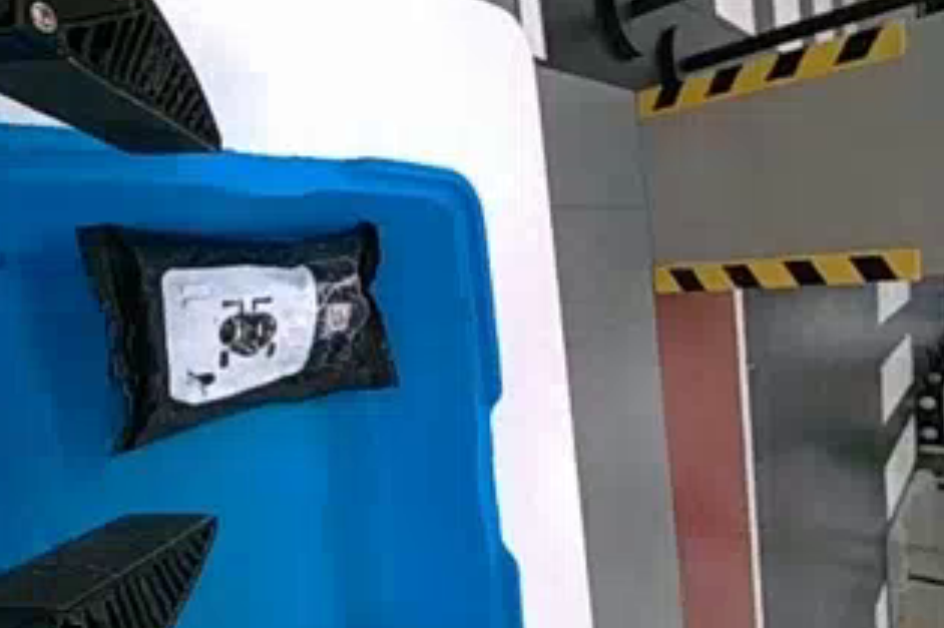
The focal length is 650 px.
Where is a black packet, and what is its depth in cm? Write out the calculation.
Location: (245, 317)
Endpoints: (108, 338), (369, 291)
Size in the image = √((369 - 108)² + (338 - 291)²) = 265 px
True size ≈ 11.6 cm
Depth = focal length × true size / size in the image = 650 × 11.6 / 265 = 28.5 cm
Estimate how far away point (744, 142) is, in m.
2.064
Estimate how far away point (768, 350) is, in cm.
339.0
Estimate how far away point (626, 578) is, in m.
2.190
